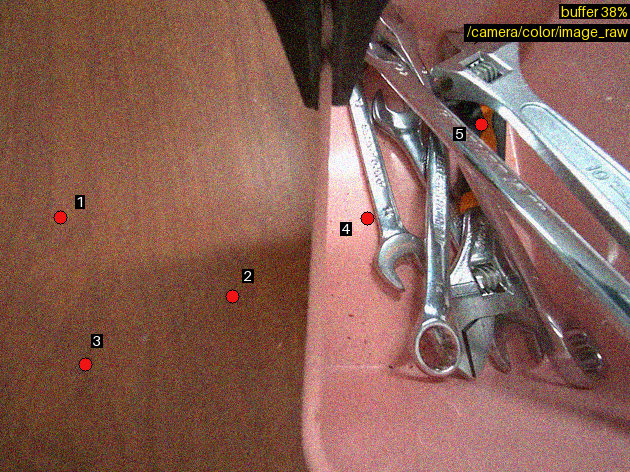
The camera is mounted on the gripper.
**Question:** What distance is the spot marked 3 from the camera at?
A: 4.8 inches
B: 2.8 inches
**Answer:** A

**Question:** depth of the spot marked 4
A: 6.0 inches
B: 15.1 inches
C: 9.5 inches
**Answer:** A

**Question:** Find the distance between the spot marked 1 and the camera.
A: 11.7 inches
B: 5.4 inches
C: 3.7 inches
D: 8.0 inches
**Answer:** B

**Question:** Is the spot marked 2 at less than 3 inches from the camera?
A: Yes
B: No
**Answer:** B

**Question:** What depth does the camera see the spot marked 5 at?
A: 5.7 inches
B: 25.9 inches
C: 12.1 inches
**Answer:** A

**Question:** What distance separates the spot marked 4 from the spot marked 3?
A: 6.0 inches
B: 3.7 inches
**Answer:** A

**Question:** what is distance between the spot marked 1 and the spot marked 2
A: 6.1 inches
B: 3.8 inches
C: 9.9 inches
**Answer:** B

